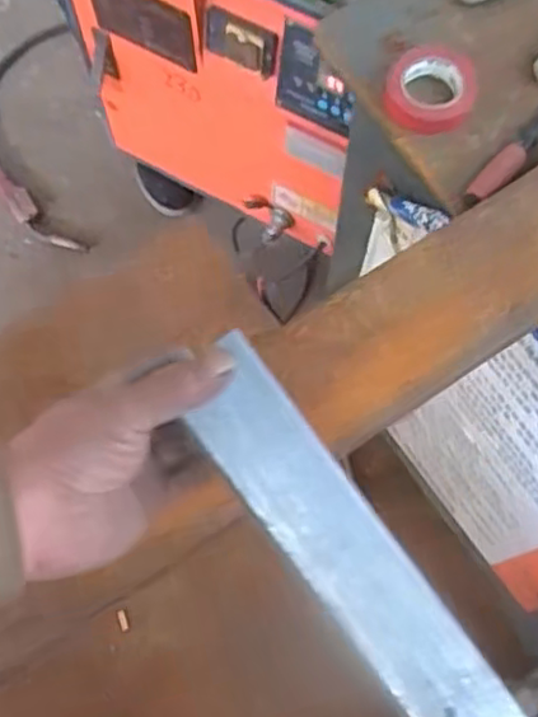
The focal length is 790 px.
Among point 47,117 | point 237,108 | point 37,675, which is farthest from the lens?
point 47,117

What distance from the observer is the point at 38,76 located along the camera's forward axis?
178.2cm

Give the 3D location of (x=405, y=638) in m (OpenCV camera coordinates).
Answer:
(0.071, 0.145, 0.391)

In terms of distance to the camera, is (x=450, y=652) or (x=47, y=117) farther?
(x=47, y=117)

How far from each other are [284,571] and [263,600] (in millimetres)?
61

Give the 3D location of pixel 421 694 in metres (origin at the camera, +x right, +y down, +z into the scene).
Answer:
(0.079, 0.173, 0.386)

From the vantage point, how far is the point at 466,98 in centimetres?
70.5

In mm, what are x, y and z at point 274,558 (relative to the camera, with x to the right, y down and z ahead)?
(9, 336, 1281)

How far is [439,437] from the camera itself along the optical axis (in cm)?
103.6

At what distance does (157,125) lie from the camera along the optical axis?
4.053ft

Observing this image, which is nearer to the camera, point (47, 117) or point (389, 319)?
point (389, 319)

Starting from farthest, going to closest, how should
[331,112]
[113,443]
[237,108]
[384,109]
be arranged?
[237,108] → [331,112] → [384,109] → [113,443]

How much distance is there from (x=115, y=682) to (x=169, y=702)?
0.10 m

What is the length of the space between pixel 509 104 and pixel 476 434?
14.96 inches

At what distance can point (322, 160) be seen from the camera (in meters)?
1.09

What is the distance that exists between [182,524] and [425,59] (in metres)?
0.45

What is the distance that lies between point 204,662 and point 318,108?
0.86 m

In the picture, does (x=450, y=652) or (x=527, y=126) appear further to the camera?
(x=527, y=126)

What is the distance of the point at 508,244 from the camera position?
60.8cm

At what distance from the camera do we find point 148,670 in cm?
125.2

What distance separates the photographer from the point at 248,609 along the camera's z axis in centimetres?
128.1

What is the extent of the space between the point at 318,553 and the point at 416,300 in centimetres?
25.1

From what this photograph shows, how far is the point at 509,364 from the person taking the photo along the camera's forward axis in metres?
0.77
